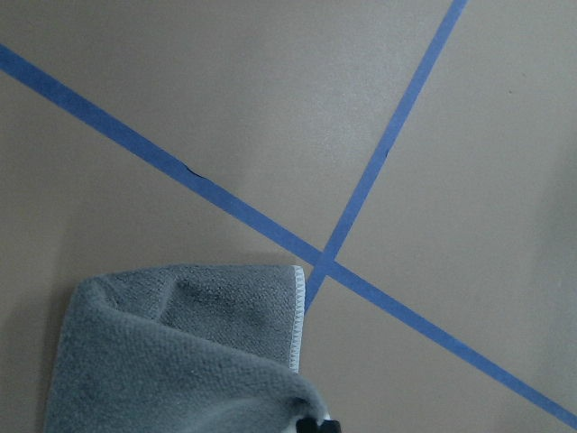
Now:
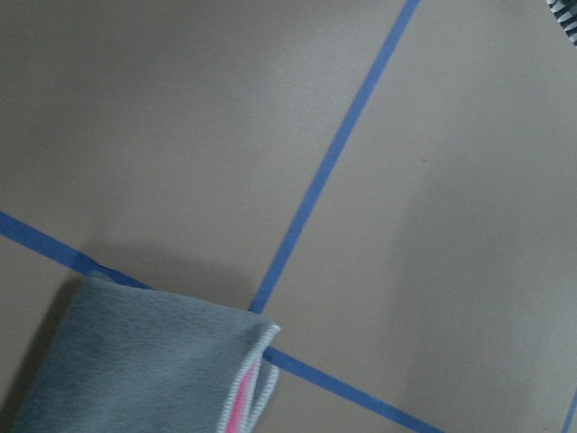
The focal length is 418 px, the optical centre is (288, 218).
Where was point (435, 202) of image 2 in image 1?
[522, 138]
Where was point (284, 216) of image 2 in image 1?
[369, 139]
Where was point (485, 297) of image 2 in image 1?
[573, 245]
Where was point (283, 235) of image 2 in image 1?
[368, 159]
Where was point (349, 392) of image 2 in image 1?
[433, 332]
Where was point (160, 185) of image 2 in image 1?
[250, 96]
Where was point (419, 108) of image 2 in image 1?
[505, 37]
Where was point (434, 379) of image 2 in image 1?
[520, 328]
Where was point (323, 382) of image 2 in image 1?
[407, 317]
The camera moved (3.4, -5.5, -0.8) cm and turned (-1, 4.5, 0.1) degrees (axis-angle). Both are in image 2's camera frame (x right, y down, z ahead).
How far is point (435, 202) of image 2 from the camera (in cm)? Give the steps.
Match in image 1: (522, 138)
Lens distortion: small
Without the rotation = (522, 138) rotated by (1, -4.5, -0.1) degrees = (481, 133)
Shift in y = 133 − 202 = -69 px
Pixels from centre = 133 − 218 = -85 px
Depth = (focal length × move down − pixels from centre × move ahead) ÷ shift = (418 × (-5.5) − (-85) × (-0.8)) ÷ (-69) = (-2299 − 68) ÷ (-69) = -2367 ÷ (-69) = 34.3 cm
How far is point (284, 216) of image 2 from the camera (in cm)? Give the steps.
Match in image 1: (369, 139)
Lens distortion: small
Without the rotation = (369, 139) rotated by (1, -4.5, -0.1) degrees = (335, 132)
Shift in y = 132 − 216 = -84 px
Pixels from centre = 132 − 218 = -86 px
Depth = (focal length × move down − pixels from centre × move ahead) ÷ shift = (418 × (-5.5) − (-86) × (-0.8)) ÷ (-84) = (-2299 − 68.8) ÷ (-84) = -2367.8 ÷ (-84) = 28.2 cm
